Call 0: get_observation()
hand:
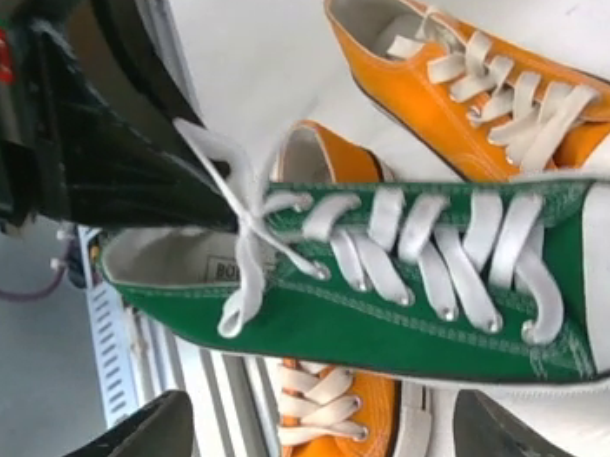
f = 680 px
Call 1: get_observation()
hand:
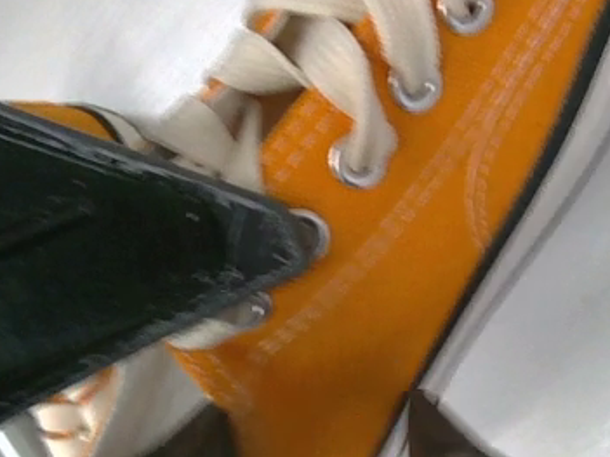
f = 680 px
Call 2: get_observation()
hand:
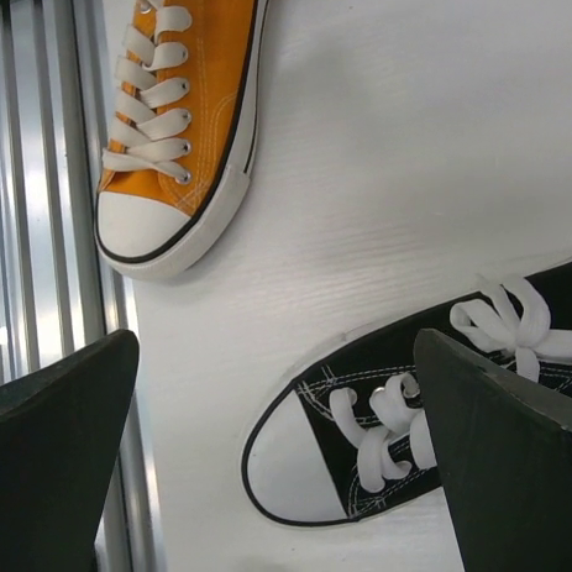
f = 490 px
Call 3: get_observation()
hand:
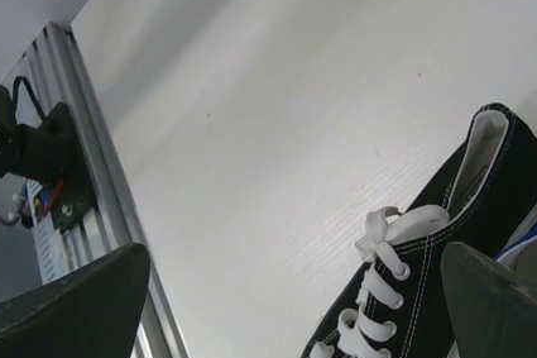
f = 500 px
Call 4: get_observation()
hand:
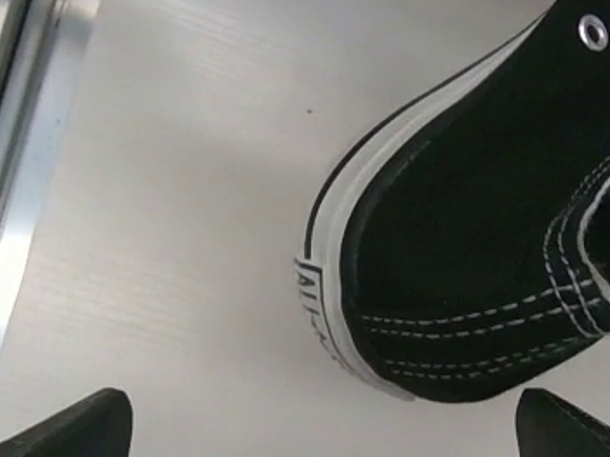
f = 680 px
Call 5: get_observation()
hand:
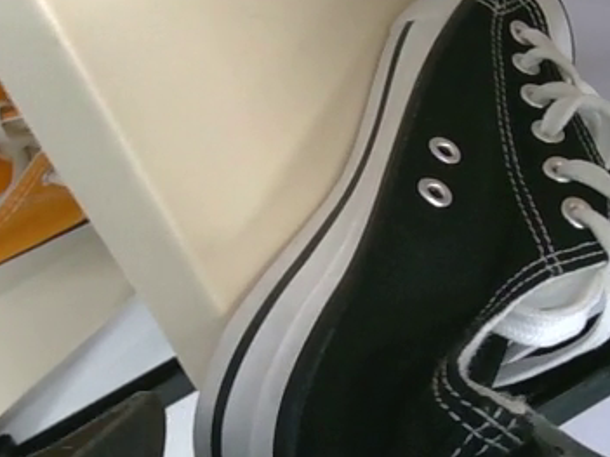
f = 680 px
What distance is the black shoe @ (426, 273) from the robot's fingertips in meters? About 0.037 meters straight-line.
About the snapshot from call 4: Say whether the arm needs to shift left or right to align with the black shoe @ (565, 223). Right!
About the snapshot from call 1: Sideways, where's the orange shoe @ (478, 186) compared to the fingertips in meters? Should be 0.031 meters right.
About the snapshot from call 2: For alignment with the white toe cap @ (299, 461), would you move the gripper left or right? Looks like right.
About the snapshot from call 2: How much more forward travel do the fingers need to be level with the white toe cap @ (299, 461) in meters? About 0.005 meters along the axis.
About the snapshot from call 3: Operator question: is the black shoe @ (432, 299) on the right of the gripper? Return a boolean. True
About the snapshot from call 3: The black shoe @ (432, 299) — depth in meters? Around 0.271 meters.
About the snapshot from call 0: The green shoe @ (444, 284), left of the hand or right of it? Right, judging by the image.
